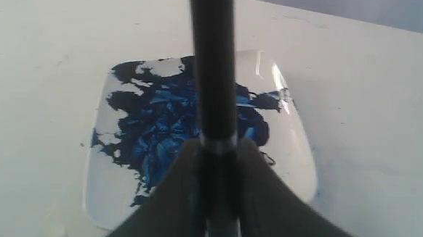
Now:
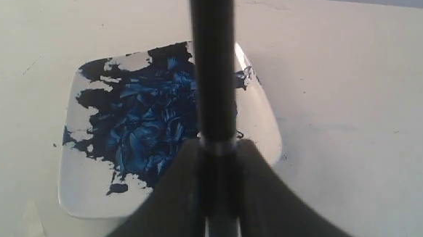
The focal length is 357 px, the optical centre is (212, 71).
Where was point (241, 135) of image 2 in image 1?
[271, 161]
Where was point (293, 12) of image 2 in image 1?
[334, 33]
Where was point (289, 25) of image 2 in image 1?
[329, 46]
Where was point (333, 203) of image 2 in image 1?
out of view
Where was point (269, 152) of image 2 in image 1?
[302, 186]
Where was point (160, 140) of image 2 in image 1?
hidden
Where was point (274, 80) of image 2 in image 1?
[310, 105]
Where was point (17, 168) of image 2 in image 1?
[43, 165]
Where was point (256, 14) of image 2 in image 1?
[295, 30]
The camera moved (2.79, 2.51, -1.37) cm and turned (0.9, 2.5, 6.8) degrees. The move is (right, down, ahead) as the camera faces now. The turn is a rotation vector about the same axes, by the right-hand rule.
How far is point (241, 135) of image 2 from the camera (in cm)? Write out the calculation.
Match in image 1: (271, 161)
Lens distortion: small
Corrected for the turn = (271, 161) rotated by (-0.9, -2.5, -6.8) degrees = (266, 160)
Parallax in x = 266 - 241 = 25 px
Pixels from centre = 266 - 212 = 54 px
Depth = (focal length · move right - pixels from centre · move ahead) / parallax = (357 · 2.79 - 54 · (-1.37)) / 25 = (996.03 - (-73.98)) / 25 = 1070.01 / 25 = 42.8 cm
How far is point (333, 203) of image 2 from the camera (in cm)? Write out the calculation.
Match in image 1: out of view, so can't triangulate
Depth by eye ≈ 35.5 cm
